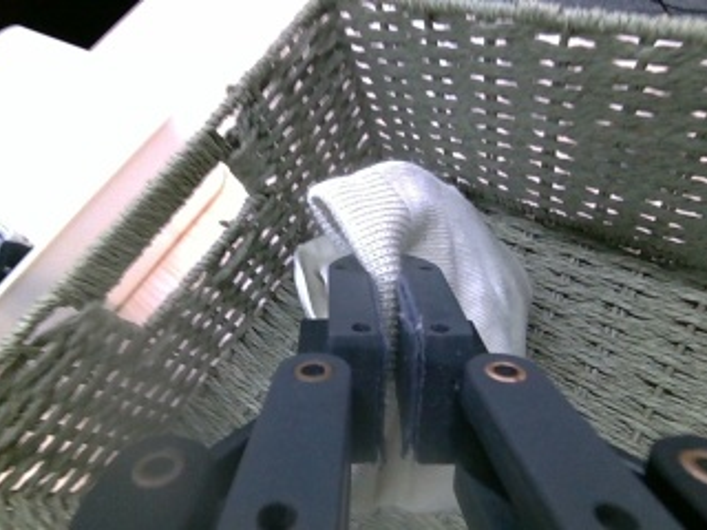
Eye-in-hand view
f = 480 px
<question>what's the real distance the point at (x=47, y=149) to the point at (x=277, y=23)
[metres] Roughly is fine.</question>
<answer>0.24 metres</answer>
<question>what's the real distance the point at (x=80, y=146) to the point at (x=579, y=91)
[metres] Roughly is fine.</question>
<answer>0.39 metres</answer>
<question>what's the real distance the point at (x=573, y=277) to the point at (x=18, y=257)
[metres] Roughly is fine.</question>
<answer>0.30 metres</answer>
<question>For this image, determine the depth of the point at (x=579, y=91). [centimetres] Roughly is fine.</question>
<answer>18 centimetres</answer>
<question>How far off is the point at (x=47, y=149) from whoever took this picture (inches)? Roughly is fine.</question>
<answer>17 inches</answer>
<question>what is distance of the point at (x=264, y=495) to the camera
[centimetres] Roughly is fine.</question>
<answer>5 centimetres</answer>
